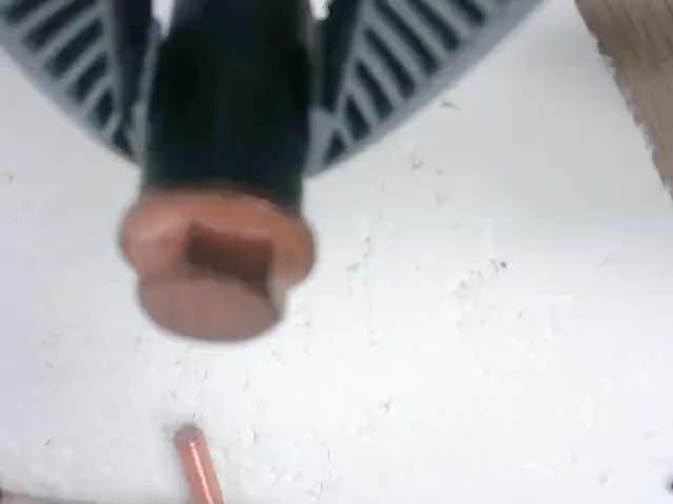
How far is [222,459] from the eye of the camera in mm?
223

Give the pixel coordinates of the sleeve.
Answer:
(225, 95)
